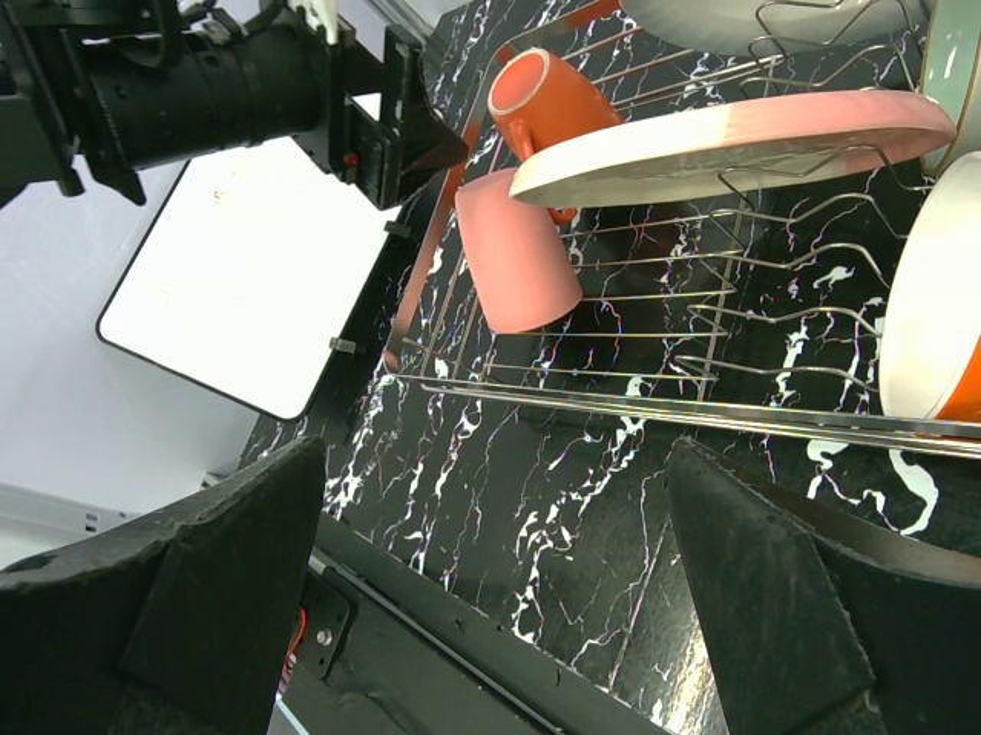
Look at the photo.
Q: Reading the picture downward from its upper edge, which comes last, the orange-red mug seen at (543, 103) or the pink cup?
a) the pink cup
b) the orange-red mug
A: a
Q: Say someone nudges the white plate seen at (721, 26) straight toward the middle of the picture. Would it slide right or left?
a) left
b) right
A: a
